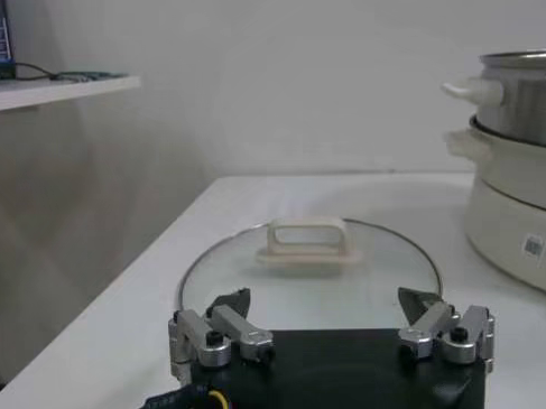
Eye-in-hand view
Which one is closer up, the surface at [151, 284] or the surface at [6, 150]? the surface at [151, 284]
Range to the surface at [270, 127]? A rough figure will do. 75 cm
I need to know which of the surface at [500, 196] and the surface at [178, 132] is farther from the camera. the surface at [178, 132]
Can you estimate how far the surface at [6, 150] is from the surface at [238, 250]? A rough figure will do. 70 cm
